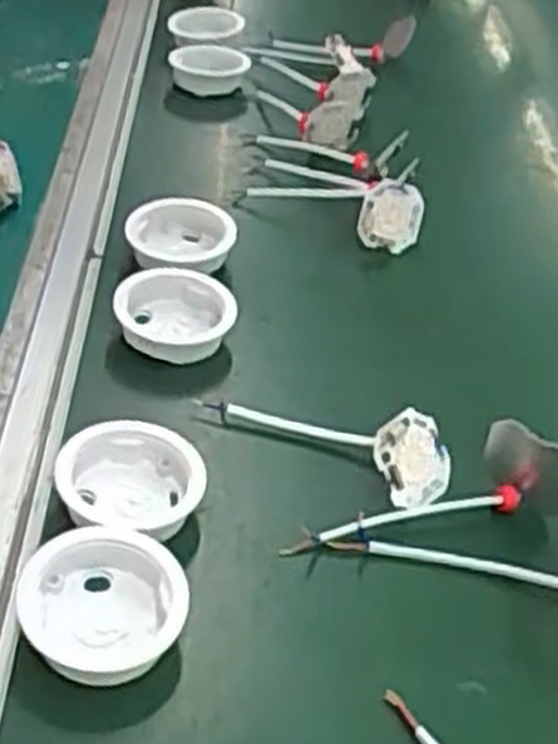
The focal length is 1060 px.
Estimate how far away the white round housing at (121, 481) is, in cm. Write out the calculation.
Edge pixels: (53, 481), (206, 481)
Real size ≈ 7.6 cm
Size in pixels = 206 - 53 = 153 px
Distance = focal length × real size / size in pixels = 1060 × 7.6 / 153 = 52.7 cm
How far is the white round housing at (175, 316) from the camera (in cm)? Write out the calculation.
Edge pixels: (112, 313), (238, 313)
Real size ≈ 7.7 cm
Size in pixels = 238 - 112 = 126 px
Distance = focal length × real size / size in pixels = 1060 × 7.7 / 126 = 64.8 cm
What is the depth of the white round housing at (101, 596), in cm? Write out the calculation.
Edge pixels: (14, 606), (189, 606)
Real size ≈ 7.7 cm
Size in pixels = 189 - 14 = 175 px
Distance = focal length × real size / size in pixels = 1060 × 7.7 / 175 = 46.6 cm
